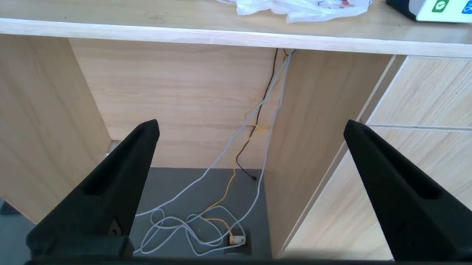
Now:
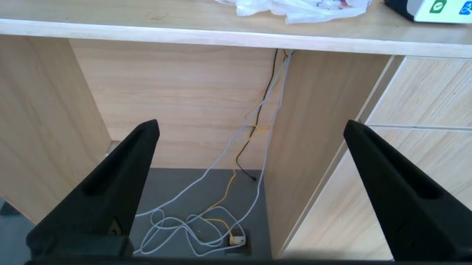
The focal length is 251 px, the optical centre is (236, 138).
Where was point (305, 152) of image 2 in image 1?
[306, 151]
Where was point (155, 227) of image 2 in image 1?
[155, 226]
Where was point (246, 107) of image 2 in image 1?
[246, 107]
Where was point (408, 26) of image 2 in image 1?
[410, 26]
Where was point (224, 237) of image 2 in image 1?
[224, 236]
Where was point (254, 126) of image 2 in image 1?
[254, 125]
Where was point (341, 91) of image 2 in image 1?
[342, 91]
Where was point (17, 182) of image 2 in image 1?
[16, 182]
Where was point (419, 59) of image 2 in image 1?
[421, 59]
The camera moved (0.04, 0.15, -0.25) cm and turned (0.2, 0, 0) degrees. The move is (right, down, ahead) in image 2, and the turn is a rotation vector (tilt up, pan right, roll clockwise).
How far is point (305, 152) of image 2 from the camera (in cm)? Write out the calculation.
Match in image 1: (306, 151)
Lens distortion: small
Without the rotation = (306, 151) rotated by (-0.2, 0, 0) degrees = (306, 152)
Parallax in x = 306 - 305 = 1 px, too small to triangulate
Depth by eye ≈ 69.9 cm
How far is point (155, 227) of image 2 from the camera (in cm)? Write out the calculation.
Match in image 1: (155, 226)
Lens distortion: small
Without the rotation = (155, 226) rotated by (-0.2, 0, 0) degrees = (155, 227)
Parallax in x = 155 - 155 = 0 px, too small to triangulate
Depth by eye ≈ 111.6 cm
